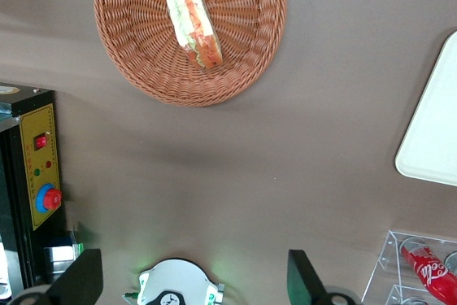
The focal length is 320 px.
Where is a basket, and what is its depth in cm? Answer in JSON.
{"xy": [132, 68], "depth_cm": 52.7}
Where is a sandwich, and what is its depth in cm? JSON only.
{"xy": [192, 19], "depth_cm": 42.7}
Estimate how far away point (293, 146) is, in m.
0.598
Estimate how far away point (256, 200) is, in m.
0.650
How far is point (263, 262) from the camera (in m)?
0.708
